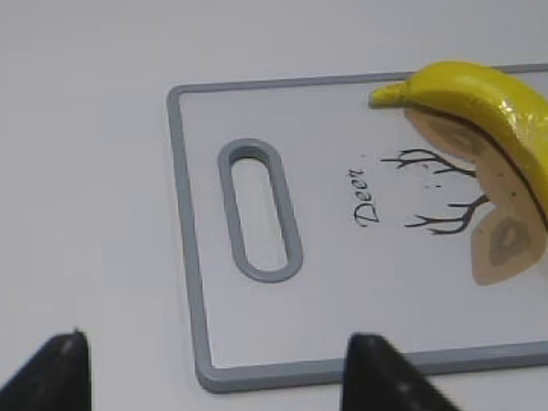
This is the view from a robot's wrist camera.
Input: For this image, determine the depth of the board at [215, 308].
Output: Roughly 40.9 cm.
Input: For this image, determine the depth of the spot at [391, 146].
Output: Roughly 49.8 cm.
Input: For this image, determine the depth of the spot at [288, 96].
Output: Roughly 52.6 cm.
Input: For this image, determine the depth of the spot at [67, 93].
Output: Roughly 52.1 cm.
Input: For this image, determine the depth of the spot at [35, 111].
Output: Roughly 50.6 cm.
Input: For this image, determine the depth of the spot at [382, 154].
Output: Roughly 49.4 cm.
